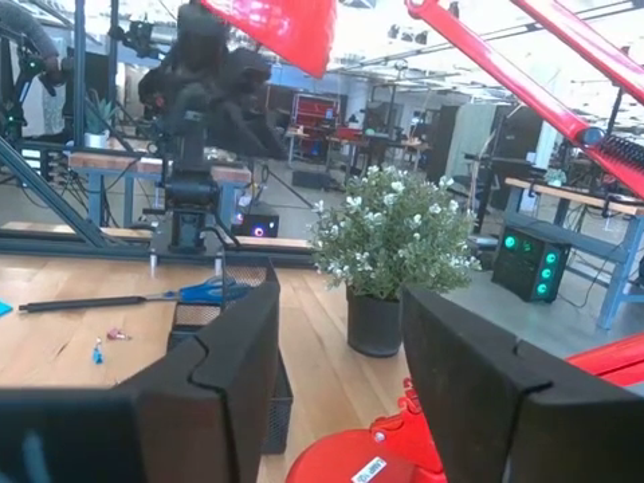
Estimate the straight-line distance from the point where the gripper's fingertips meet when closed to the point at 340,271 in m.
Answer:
0.354

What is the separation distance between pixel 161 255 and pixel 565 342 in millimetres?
2741

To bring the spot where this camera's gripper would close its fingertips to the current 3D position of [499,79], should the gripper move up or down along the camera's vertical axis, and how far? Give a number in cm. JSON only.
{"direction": "up", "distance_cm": 10.4}

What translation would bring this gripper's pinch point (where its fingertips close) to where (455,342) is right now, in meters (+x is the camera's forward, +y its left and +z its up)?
(-0.032, -0.019, 0.000)

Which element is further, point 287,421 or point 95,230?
point 95,230

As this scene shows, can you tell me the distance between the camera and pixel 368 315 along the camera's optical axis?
514mm

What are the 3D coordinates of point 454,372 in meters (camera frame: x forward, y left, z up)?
(0.078, -0.023, -0.023)

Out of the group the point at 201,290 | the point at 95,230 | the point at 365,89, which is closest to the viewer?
the point at 201,290

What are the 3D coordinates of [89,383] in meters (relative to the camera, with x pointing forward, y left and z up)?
(0.404, 0.221, -0.135)

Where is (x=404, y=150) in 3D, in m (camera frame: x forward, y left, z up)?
(4.492, -0.832, 0.921)

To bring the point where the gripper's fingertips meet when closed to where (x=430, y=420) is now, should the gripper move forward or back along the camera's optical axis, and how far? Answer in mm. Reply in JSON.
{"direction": "back", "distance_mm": 19}

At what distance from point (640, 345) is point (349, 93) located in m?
4.454

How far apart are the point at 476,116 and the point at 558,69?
2.413 feet

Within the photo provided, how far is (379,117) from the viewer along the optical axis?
14.609 ft

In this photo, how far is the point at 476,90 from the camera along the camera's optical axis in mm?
4303

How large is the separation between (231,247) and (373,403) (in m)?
0.455

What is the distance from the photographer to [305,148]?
14.677ft

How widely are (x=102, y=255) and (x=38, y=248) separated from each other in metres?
0.100

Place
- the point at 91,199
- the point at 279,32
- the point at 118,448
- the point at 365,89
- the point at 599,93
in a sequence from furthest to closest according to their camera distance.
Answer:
the point at 365,89 > the point at 599,93 > the point at 91,199 > the point at 279,32 > the point at 118,448

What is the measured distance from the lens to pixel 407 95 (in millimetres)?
4391

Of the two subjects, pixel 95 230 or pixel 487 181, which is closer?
pixel 95 230

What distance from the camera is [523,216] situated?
3790 millimetres

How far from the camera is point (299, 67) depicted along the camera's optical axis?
0.771ft

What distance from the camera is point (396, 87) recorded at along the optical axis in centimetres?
435.5

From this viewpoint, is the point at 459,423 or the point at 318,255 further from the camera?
the point at 318,255

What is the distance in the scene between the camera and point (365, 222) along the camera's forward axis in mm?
475

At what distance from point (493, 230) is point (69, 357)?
3946 mm
